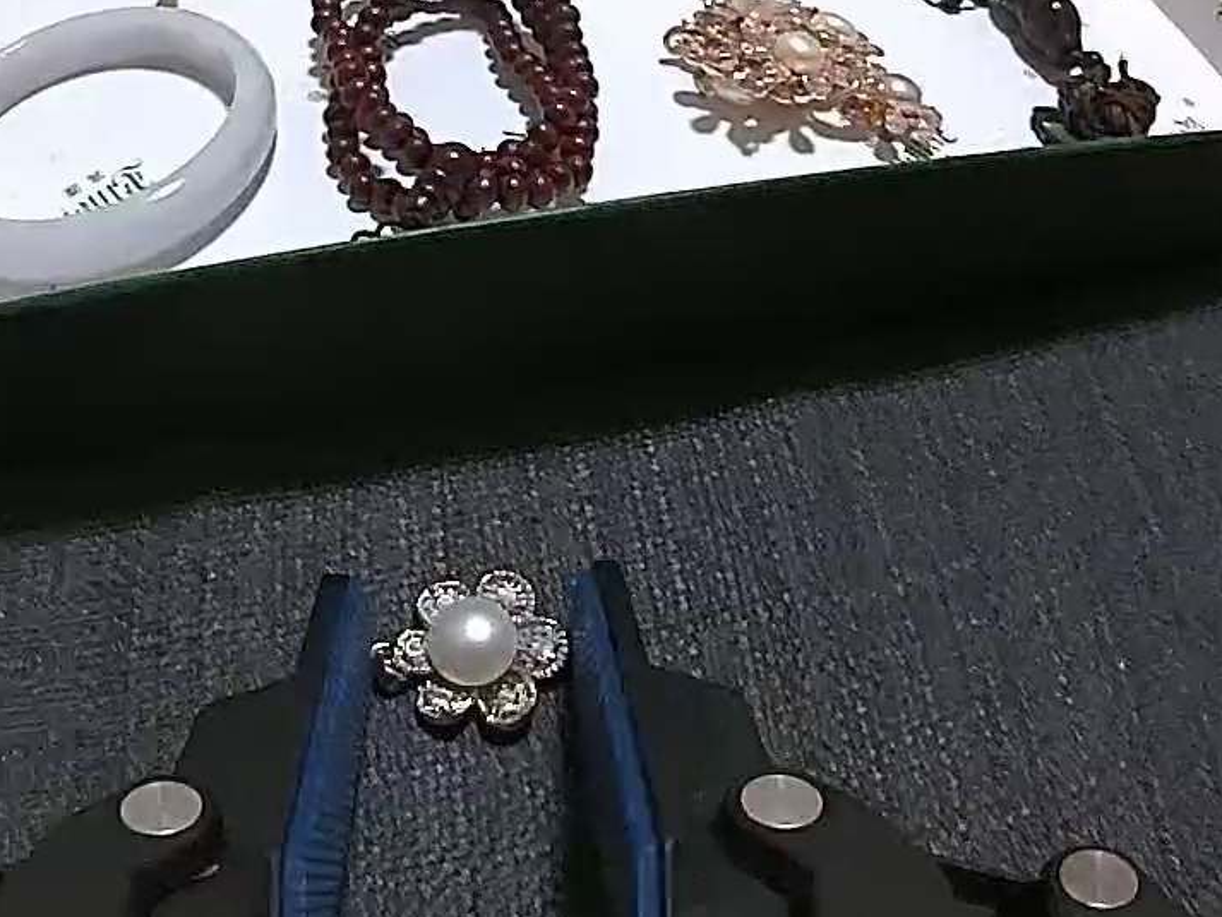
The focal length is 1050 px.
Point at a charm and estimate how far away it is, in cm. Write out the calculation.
Location: (482, 648)
Opposite edges: (415, 605), (538, 699)
Span in pixels = sqrt((538 - 415)^2 + (699 - 605)^2) = 155 px
Real span ≈ 1.9 cm
Distance = focal length * real span / span in pixels = 1050 * 1.9 / 155 = 12.9 cm
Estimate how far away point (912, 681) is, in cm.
12.3
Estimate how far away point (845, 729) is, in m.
0.119
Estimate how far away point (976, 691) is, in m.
0.121
